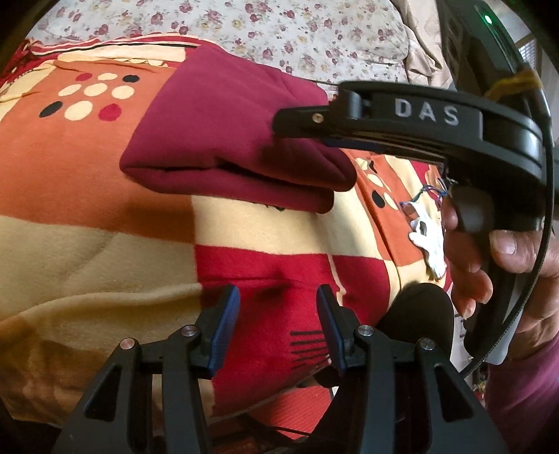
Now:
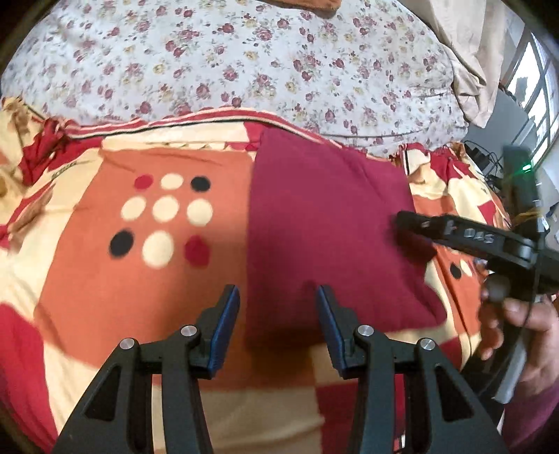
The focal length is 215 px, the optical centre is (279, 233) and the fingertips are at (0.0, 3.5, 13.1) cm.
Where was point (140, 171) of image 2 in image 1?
[83, 71]
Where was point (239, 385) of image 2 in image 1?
[108, 224]
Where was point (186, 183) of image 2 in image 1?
[118, 79]
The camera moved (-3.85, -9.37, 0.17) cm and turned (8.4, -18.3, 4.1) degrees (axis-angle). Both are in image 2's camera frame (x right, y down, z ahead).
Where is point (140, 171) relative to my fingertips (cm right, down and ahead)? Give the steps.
In image 1: (83, 71)
Lens distortion: too large to triangulate
Depth by eye ≈ 23.2 cm
Right of the camera ≈ -18.3 cm
Down from the camera ≈ -8.2 cm
From the fingertips = (right, down, depth) - fingertips = (-18.3, -8.2, 23.2) - (0.0, 3.5, 13.1) = (-18.3, -11.7, 10.1) cm
Is that point where the fingertips would close? no
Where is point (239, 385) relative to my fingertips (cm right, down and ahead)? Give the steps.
In image 1: (108, 224)
Lens distortion: too large to triangulate
Depth by eye ≈ 12.7 cm
Right of the camera ≈ -2.9 cm
Down from the camera ≈ 11.1 cm
From the fingertips = (right, down, depth) - fingertips = (-2.9, 11.1, 12.7) - (0.0, 3.5, 13.1) = (-2.9, 7.6, -0.4) cm
Is that point where the fingertips would close? no
